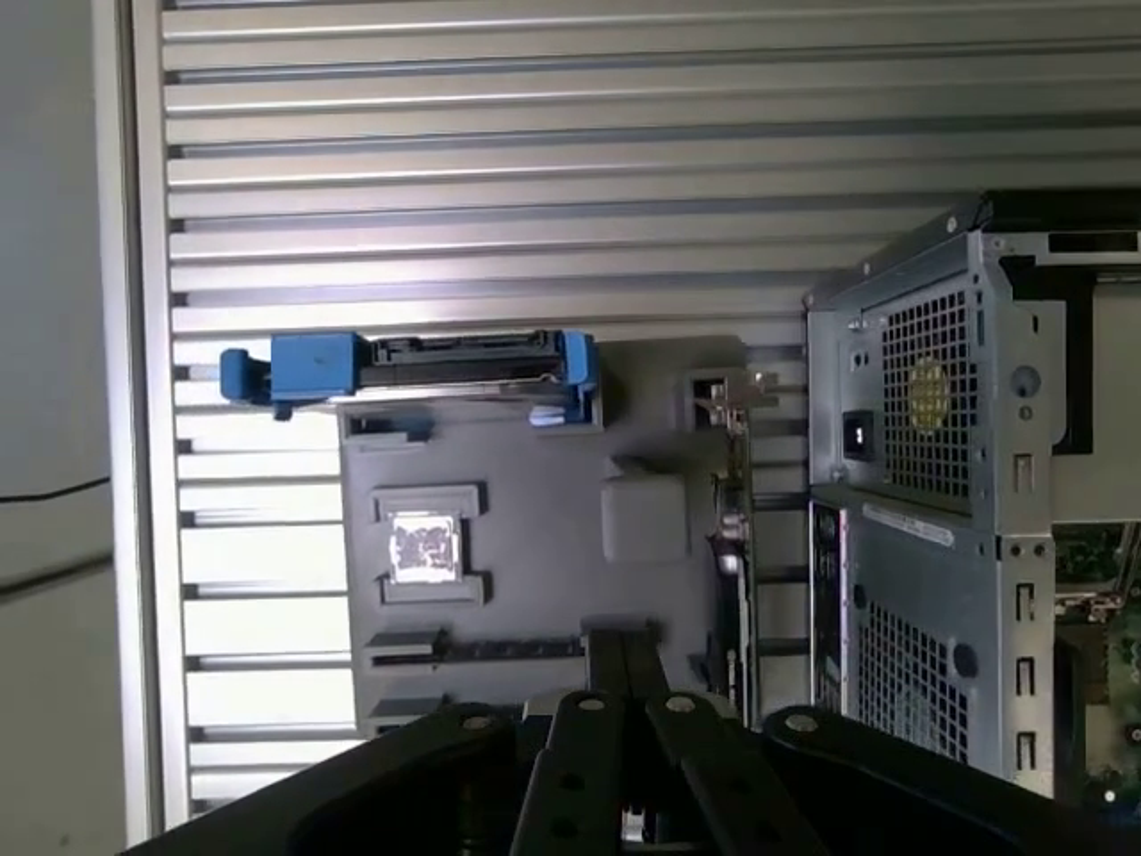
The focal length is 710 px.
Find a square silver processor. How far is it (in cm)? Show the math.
Location: (425, 551)
Opposite edges: (389, 548), (460, 546)
Span in pixels = sqrt((460 - 389)**2 + (548 - 546)**2) = 71 px
True span ~ 3.6 cm
Depth = focal length * true span / span in pixels = 710 * 3.6 / 71 = 36.0 cm
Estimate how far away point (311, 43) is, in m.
0.376
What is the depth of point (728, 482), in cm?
30.8
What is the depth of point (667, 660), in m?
0.370
